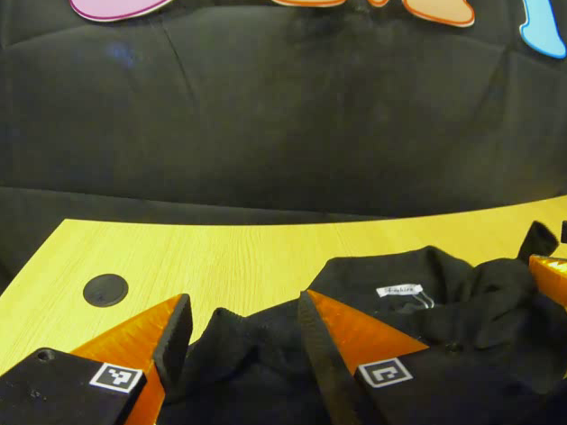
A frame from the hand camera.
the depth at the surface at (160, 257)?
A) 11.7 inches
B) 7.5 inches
A) 11.7 inches
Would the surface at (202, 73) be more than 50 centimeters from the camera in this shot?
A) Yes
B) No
B) No
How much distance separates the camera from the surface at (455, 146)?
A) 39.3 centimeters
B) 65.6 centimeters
A) 39.3 centimeters
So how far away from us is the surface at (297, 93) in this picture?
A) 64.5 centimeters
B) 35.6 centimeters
B) 35.6 centimeters
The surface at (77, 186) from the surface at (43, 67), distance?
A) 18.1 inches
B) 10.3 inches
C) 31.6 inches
B) 10.3 inches
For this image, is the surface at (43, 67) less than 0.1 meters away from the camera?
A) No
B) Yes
A) No
